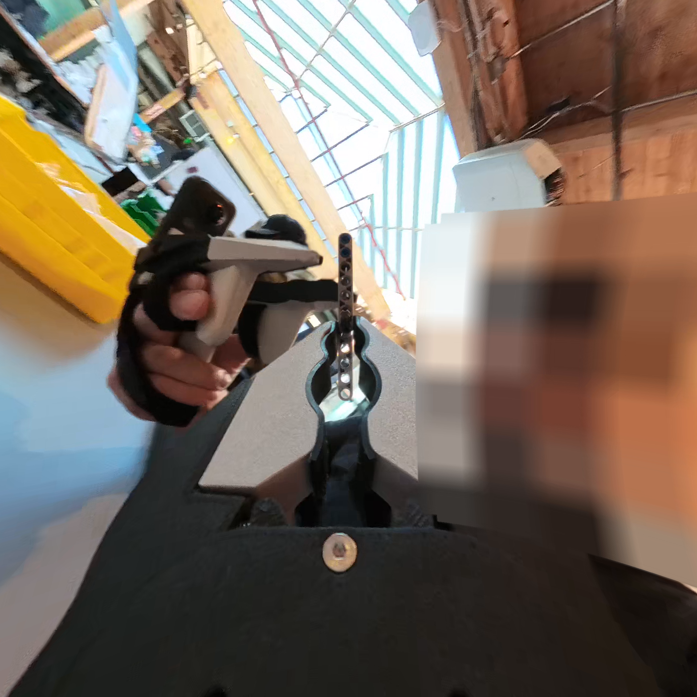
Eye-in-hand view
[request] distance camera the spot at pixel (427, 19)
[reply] 188.1 cm.
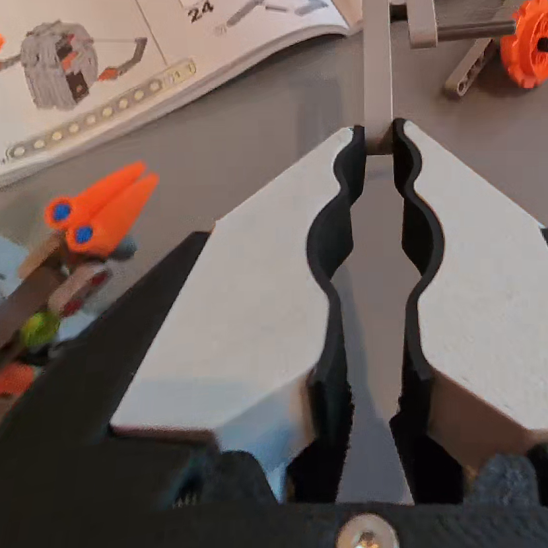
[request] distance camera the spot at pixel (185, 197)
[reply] 24.1 cm.
